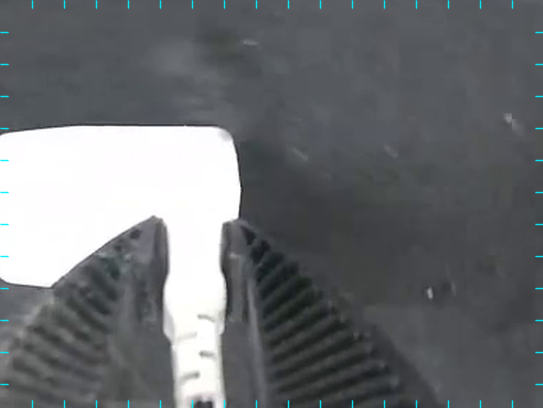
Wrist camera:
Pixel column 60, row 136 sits 5.0 in from the camera.
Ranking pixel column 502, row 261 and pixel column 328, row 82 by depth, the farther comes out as pixel column 502, row 261.
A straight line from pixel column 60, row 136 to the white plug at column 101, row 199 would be 0.6 in long.
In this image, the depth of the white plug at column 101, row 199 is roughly 5.2 in.
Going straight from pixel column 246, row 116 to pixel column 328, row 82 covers 0.7 in.
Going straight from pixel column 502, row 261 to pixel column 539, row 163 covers 1.0 in.
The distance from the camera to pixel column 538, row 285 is 5.8 in.
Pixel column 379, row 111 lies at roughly 4.8 in from the camera.
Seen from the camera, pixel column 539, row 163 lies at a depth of 5.0 in.
